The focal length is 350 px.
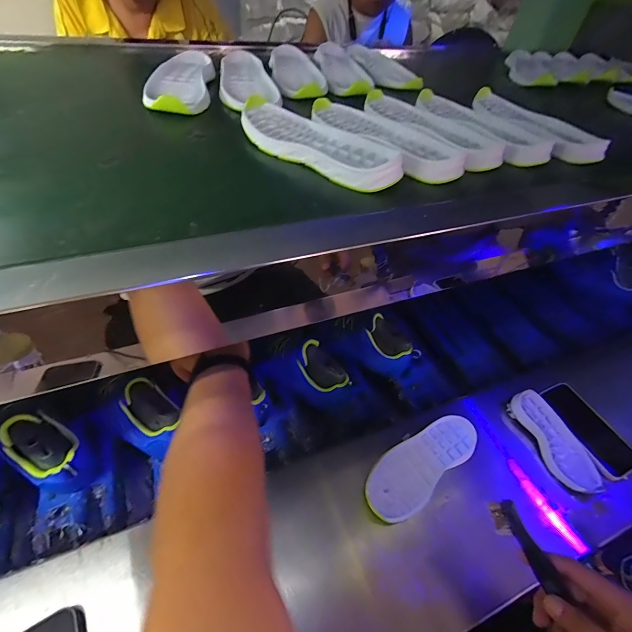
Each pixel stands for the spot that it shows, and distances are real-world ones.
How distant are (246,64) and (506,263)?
0.770m

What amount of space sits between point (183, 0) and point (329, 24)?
548 millimetres

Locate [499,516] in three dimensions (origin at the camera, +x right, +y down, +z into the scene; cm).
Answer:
(19.1, 20.8, 35.9)

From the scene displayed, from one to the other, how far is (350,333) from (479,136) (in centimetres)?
36.7

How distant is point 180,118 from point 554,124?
1.796ft

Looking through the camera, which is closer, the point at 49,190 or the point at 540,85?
the point at 49,190

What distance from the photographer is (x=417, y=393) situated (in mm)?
648

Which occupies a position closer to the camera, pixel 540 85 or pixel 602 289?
pixel 540 85

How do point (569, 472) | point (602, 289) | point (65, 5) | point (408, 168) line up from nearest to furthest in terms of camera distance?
point (408, 168)
point (569, 472)
point (602, 289)
point (65, 5)

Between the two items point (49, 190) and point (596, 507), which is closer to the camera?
point (49, 190)

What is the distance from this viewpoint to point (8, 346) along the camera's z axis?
0.656 metres

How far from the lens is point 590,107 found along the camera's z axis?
76.9cm

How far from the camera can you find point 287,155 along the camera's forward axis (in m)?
0.394

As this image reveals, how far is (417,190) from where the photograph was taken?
1.292ft

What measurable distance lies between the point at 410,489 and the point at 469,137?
49.0 centimetres

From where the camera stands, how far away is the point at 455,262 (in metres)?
0.978

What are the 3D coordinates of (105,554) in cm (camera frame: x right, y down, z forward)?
(-24.9, 28.3, 41.0)

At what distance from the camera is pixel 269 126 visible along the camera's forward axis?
443 mm

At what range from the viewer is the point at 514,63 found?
86.9 cm

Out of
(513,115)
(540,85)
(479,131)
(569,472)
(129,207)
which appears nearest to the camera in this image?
(129,207)

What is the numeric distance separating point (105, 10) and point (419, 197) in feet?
4.269

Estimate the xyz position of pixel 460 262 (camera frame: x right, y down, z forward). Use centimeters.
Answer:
(40.9, -15.1, 97.9)

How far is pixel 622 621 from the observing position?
306 mm
